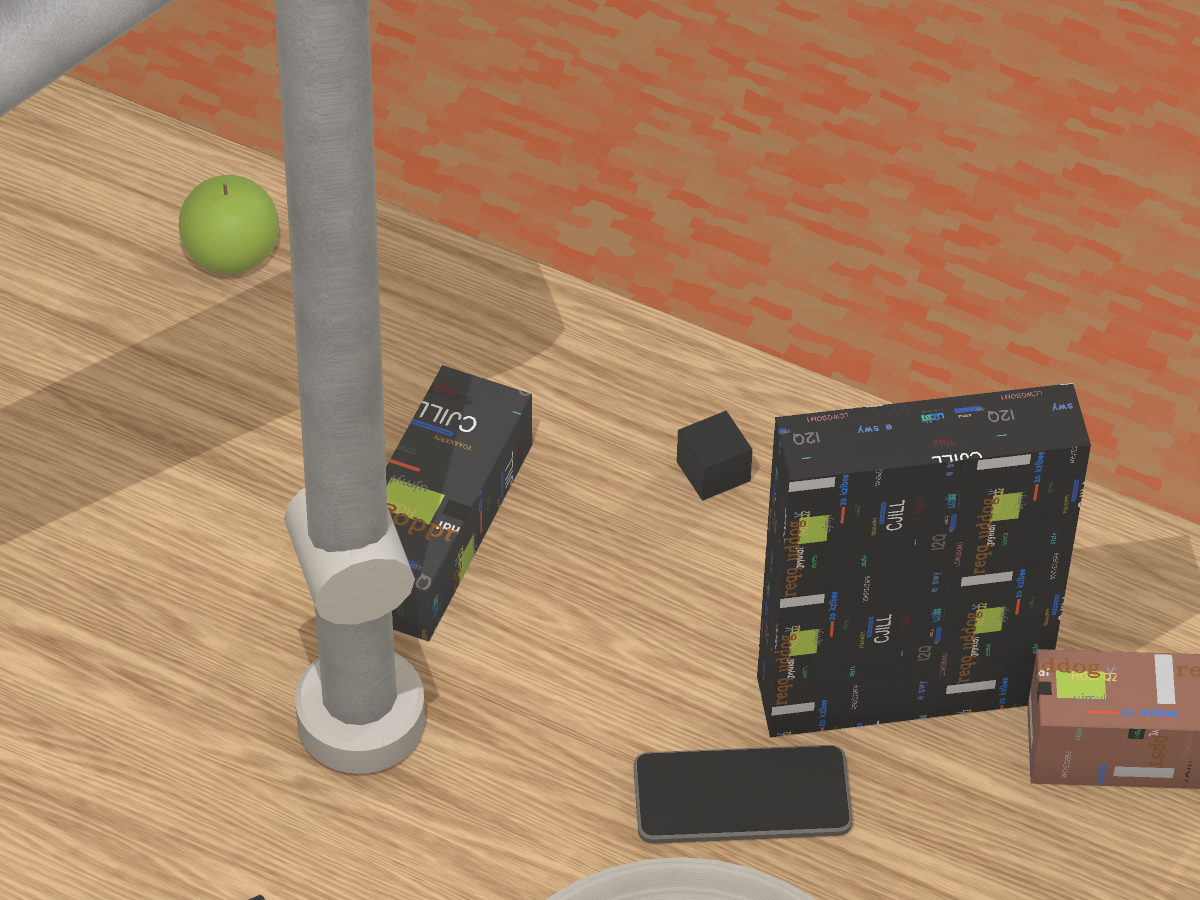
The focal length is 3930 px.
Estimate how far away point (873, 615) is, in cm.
253.2
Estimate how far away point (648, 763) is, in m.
2.60
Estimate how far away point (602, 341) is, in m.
2.84
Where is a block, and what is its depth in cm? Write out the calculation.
Pixel: (714, 455)
Edges: (700, 421), (728, 489)
Size in the image = sqrt((728 - 700)**2 + (489 - 421)**2) = 74 px
Physical size ~ 5.1 cm
Depth = focal length * physical size / size in the image = 3930 * 5.1 / 74 = 270.9 cm
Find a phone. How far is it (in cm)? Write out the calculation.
Pixel: (742, 794)
Edges: (636, 798), (848, 789)
Size in the image = sqrt((848 - 636)**2 + (798 - 789)**2) = 212 px
Physical size ~ 14.1 cm
Depth = focal length * physical size / size in the image = 3930 * 14.1 / 212 = 261.4 cm
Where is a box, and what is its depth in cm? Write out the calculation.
Pixel: (917, 556)
Edges: (764, 578), (1073, 542)
Size in the image = sqrt((1073 - 764)**2 + (578 - 542)**2) = 311 px
Physical size ~ 19.9 cm
Depth = focal length * physical size / size in the image = 3930 * 19.9 / 311 = 251.5 cm
